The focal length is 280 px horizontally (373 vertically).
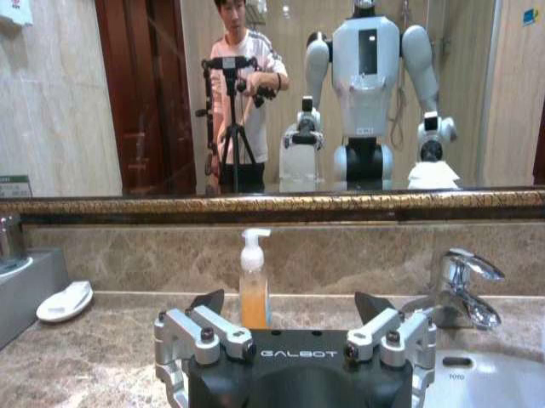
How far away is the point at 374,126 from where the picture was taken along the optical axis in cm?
116.8

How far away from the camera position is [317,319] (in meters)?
0.540

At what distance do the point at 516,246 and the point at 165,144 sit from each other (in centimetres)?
190.9

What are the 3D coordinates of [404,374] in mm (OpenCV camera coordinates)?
(52, 51, 111)

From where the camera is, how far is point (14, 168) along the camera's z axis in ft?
2.599

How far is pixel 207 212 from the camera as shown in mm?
590

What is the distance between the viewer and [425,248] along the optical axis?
21.90 inches

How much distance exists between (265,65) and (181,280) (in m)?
1.236

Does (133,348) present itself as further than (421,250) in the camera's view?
No

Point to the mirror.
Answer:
[340, 94]

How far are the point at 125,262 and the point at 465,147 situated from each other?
259.2 cm

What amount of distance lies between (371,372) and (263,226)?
48.0 centimetres

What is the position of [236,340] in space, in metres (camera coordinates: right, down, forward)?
(-0.017, 0.044, 0.121)

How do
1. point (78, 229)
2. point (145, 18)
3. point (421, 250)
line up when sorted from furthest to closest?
point (145, 18) → point (78, 229) → point (421, 250)

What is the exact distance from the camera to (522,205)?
0.520 meters

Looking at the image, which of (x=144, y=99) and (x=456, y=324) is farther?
(x=144, y=99)

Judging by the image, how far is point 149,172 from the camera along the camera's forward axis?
1.954 meters

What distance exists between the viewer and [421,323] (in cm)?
13.3
